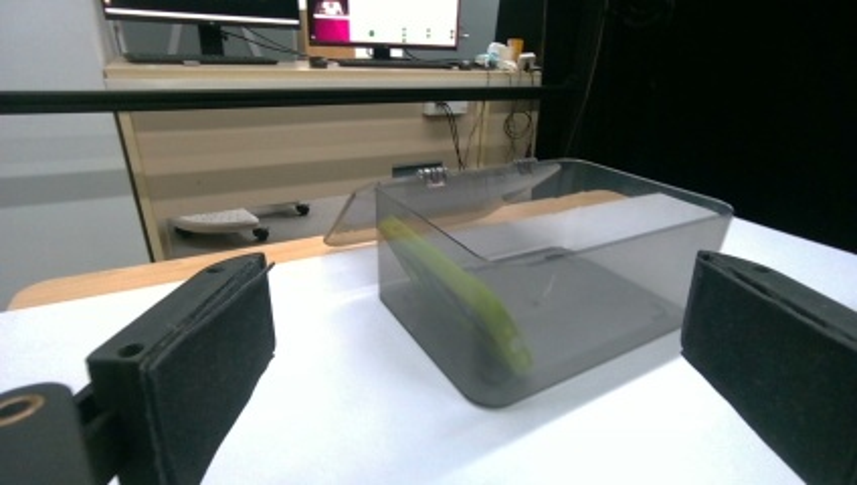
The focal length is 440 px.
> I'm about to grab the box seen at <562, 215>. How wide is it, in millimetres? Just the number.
250
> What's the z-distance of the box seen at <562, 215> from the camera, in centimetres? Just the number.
46.7
